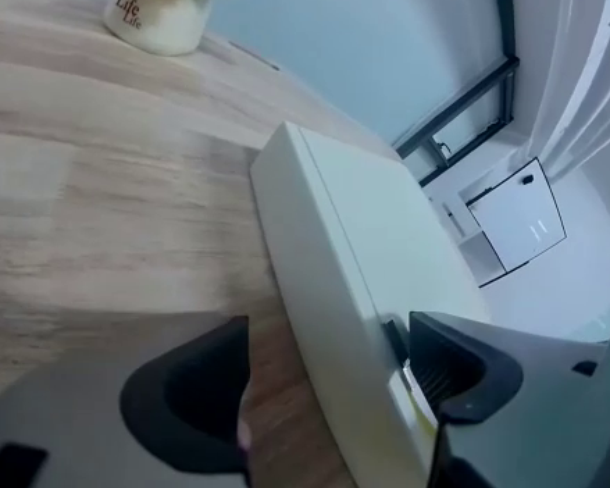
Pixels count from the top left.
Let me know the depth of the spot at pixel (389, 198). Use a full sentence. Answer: The spot at pixel (389, 198) lies at roughly 13.1 centimetres from the camera.
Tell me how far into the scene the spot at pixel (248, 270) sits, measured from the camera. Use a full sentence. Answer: The camera is separated from the spot at pixel (248, 270) by 13.1 centimetres.
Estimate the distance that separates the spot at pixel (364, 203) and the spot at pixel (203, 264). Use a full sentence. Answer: The actual distance between the spot at pixel (364, 203) and the spot at pixel (203, 264) is close to 9.7 centimetres.
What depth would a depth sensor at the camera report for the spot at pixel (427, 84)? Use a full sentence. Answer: The distance between the lens and the spot at pixel (427, 84) is 85.0 centimetres.
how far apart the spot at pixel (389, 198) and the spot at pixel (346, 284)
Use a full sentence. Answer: The spot at pixel (346, 284) lies at a distance from the spot at pixel (389, 198) of about 6.7 centimetres.
